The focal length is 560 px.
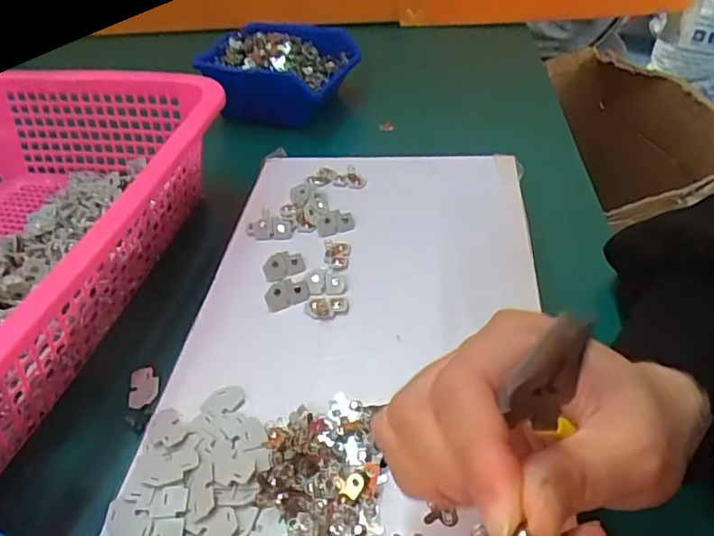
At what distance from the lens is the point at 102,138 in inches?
18.96

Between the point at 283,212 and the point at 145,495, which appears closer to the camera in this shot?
the point at 145,495

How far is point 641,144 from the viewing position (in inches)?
39.35

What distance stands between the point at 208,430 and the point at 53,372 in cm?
10.1

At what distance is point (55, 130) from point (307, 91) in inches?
8.75

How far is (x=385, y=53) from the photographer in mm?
722

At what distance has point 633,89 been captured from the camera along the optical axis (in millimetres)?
1000

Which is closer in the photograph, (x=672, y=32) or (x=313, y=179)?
(x=313, y=179)

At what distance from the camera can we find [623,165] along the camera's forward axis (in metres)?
1.01

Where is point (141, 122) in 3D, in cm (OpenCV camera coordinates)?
(-17.9, -12.1, 46.6)

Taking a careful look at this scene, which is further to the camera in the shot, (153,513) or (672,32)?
(672,32)

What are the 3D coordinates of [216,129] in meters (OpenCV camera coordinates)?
(-0.150, -0.148, 0.601)

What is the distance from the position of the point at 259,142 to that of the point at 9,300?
13.03 inches

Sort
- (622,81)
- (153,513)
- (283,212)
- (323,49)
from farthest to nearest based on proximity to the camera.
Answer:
(622,81)
(323,49)
(283,212)
(153,513)

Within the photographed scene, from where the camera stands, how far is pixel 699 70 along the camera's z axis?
202.3 centimetres

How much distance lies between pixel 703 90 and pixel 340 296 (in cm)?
130.2

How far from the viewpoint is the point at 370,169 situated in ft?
1.45

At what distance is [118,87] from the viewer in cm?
45.5

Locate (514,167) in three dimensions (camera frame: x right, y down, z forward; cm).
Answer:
(12.4, -8.0, 44.2)

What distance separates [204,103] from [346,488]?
0.31 meters

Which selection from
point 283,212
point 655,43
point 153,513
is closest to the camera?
point 153,513

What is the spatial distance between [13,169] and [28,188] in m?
0.03

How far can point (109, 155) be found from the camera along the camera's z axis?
0.49 metres
